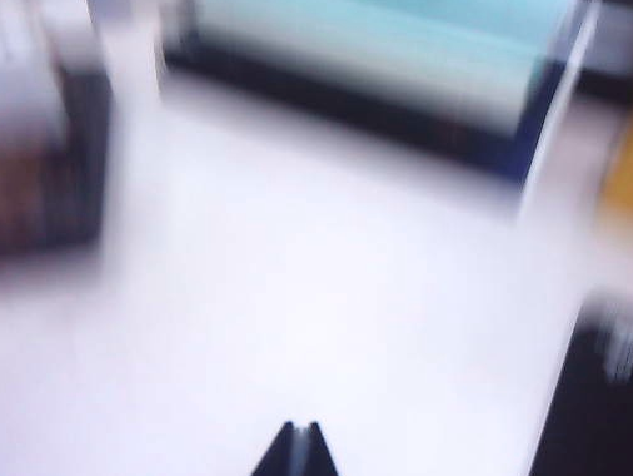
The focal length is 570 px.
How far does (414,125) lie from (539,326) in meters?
0.151

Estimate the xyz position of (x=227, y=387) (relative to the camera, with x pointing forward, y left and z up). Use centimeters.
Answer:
(28.7, 4.3, -7.3)

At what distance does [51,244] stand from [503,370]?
252 millimetres

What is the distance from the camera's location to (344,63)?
1.301 ft

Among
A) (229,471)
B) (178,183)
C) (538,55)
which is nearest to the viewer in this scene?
(229,471)

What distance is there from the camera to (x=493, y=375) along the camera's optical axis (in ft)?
0.948

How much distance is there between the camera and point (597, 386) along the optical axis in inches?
11.00

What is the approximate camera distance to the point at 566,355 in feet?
0.971

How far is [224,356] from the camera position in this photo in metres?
0.298

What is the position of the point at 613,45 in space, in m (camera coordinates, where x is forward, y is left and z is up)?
(0.432, -0.235, 0.152)

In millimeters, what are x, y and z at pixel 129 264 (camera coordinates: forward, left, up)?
(340, 108, -15)

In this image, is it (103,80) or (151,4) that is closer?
(103,80)

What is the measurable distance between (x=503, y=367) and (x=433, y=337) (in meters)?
0.038

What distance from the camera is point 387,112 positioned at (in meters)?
0.380

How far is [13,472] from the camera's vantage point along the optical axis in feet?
0.857

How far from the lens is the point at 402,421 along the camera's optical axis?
27.4 cm

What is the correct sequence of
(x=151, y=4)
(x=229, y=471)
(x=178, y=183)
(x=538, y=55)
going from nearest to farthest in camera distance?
(x=229, y=471) < (x=538, y=55) < (x=178, y=183) < (x=151, y=4)

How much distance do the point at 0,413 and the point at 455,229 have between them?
26.2 cm

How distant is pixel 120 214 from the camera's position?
367mm

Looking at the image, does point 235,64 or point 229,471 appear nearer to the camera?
point 229,471

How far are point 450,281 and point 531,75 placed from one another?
0.139 metres

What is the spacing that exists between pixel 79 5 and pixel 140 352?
373 mm

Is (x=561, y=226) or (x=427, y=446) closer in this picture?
(x=427, y=446)
